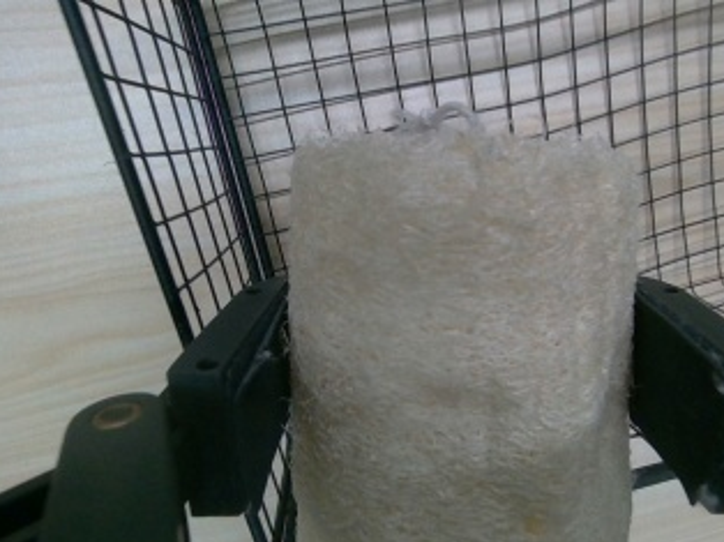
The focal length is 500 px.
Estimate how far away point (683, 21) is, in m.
0.181
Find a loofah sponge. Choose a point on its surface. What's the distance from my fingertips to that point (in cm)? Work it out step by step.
Where the fingertips would meet: pixel (451, 310), depth ≈ 11.4 cm
Loofah sponge: pixel (464, 234), depth ≈ 7.0 cm
Ahead = object depth − fingertip depth = 7.0 − 11.4 = -4.4 cm
Right of the fingertips ≈ -0.2 cm
Down from the fingertips ≈ -1.3 cm
Total distance = √(ahead² + right² + down²) = √((-4.4)² + (-0.2)² + (-1.3)²) = 4.6 cm
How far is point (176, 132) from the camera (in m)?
0.164
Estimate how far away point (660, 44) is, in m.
0.182
